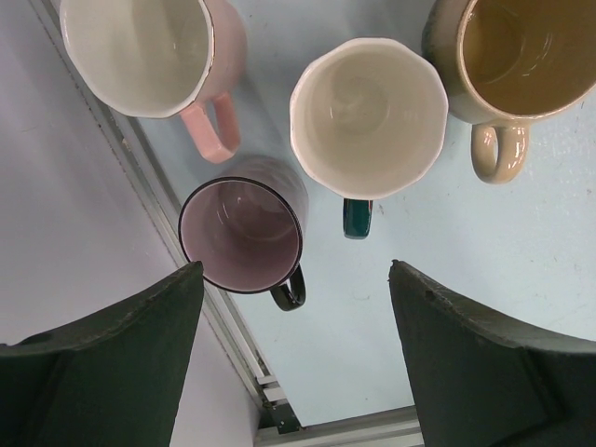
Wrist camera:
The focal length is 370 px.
**Question:** Please estimate how far the lilac mug lies ahead of the gripper tips along its pointing axis. Use cm. Digits only.
**Answer:** 13.7

**Question:** left or right to line up w/ the lilac mug?
**Answer:** left

